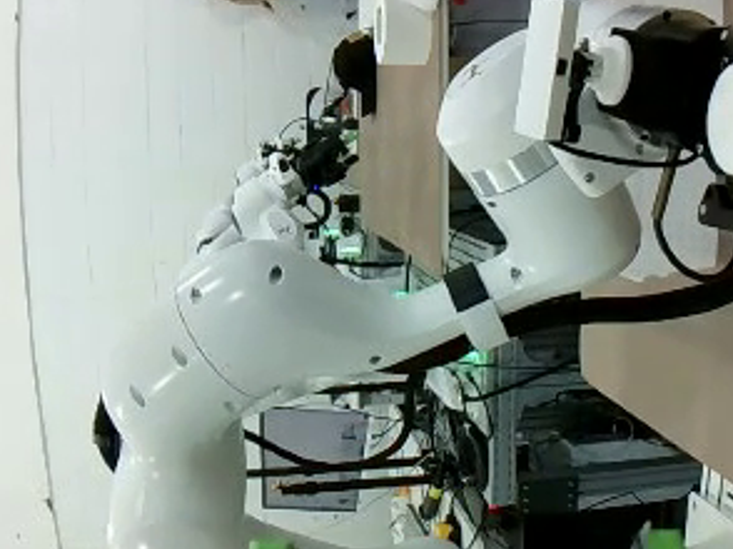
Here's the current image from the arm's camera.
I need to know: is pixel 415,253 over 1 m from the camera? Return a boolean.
True
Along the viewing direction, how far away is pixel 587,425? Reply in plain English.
The camera is 2.25 m from pixel 587,425.
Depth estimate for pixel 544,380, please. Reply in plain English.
Looks like 1.90 m.
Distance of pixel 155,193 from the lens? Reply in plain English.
Roughly 4.31 m.
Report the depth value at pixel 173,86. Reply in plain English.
Pixel 173,86 sits about 4.26 m away.
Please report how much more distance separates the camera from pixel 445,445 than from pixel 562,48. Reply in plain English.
That's about 1.72 m.
